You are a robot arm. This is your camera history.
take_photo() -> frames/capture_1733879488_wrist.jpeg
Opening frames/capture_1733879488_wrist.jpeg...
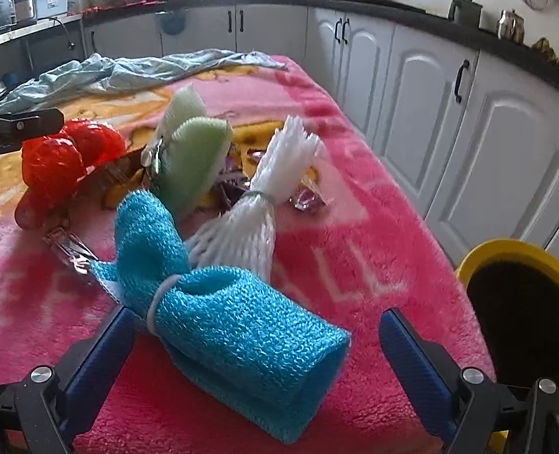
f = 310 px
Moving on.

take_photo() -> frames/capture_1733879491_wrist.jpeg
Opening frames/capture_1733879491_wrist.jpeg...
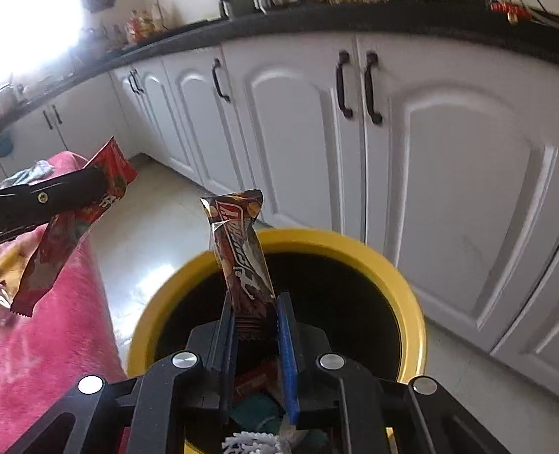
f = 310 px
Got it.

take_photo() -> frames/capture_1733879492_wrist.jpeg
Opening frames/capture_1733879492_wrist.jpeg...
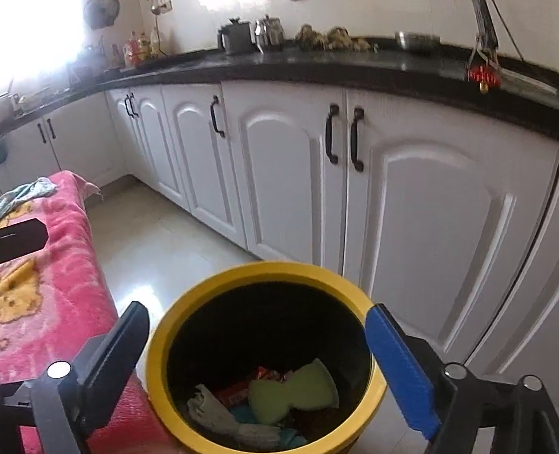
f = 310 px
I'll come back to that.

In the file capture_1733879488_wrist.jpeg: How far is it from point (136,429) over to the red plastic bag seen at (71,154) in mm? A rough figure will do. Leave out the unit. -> 205
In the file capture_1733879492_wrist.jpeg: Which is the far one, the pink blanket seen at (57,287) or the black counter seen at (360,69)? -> black counter
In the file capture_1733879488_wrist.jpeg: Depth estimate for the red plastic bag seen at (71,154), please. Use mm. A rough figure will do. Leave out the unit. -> 198
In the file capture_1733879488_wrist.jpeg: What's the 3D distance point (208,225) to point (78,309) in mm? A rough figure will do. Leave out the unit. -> 103
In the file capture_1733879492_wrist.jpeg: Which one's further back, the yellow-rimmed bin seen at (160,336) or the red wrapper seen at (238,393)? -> red wrapper
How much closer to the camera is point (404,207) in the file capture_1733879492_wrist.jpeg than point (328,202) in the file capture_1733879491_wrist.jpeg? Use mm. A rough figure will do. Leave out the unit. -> 177
